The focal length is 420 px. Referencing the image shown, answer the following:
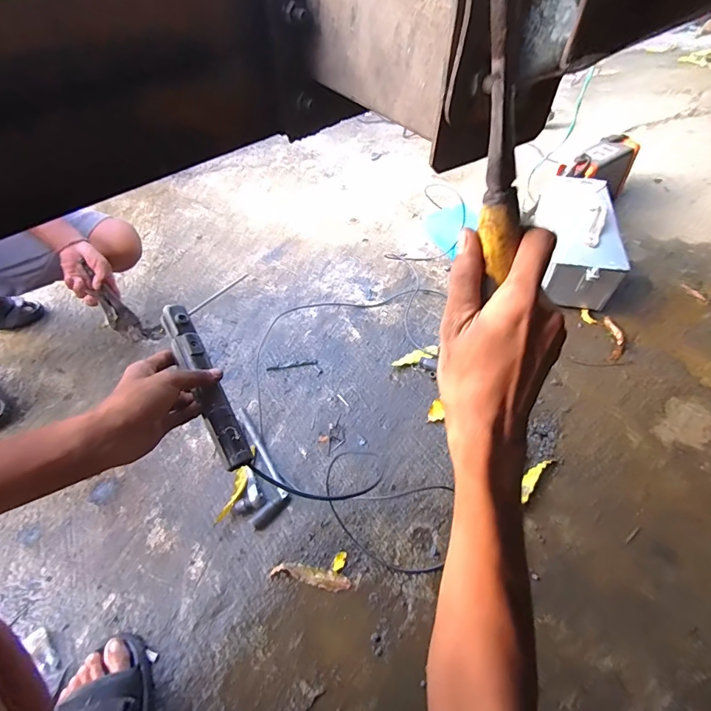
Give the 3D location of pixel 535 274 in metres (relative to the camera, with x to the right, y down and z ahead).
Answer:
(0.104, -0.047, 0.243)

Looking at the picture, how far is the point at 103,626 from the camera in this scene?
64.1 centimetres

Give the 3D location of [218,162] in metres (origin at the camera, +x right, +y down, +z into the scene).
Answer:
(-0.601, -0.848, 1.848)

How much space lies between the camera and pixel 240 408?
0.869 metres

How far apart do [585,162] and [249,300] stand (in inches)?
37.90

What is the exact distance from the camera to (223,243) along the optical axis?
1.340 meters

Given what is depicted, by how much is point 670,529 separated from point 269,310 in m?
0.922

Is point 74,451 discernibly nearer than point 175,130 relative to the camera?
Yes

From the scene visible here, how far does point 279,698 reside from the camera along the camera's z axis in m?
0.591

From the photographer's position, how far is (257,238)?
1.337 m

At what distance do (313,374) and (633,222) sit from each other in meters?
1.035

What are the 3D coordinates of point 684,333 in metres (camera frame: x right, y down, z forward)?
(0.766, -0.052, 0.978)

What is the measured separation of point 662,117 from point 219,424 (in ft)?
6.657

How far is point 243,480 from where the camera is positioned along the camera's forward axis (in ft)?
2.568

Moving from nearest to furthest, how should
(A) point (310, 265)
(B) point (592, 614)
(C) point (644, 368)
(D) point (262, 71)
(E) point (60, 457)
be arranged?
(E) point (60, 457) → (D) point (262, 71) → (B) point (592, 614) → (C) point (644, 368) → (A) point (310, 265)

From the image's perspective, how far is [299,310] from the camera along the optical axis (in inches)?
41.50

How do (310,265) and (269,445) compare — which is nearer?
(269,445)

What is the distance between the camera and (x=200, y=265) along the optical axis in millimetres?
1264

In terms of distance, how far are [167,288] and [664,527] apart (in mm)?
1252

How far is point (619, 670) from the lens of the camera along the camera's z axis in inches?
23.93

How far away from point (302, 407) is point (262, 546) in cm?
28.0

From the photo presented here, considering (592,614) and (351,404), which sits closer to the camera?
(592,614)

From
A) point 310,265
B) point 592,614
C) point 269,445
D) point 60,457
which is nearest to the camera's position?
point 60,457
